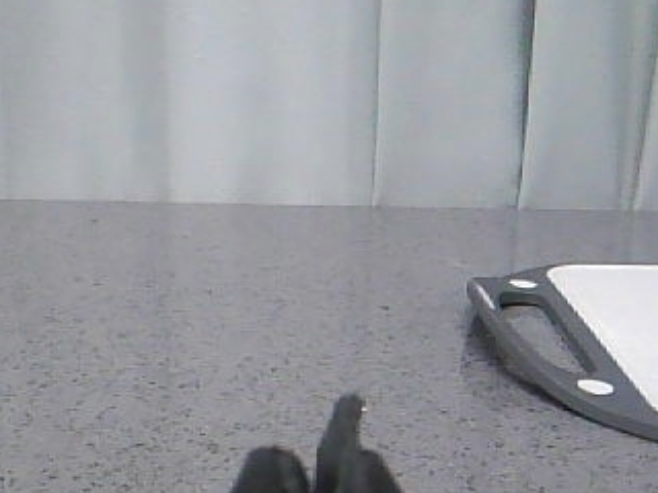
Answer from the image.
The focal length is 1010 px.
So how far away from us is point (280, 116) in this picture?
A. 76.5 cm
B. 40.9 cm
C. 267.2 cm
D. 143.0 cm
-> A
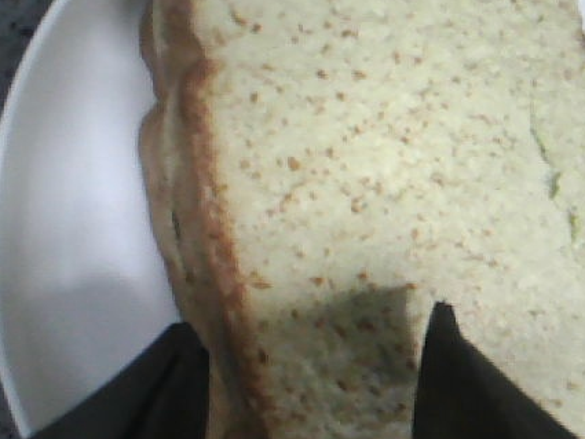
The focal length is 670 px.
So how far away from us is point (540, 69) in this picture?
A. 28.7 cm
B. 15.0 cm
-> B
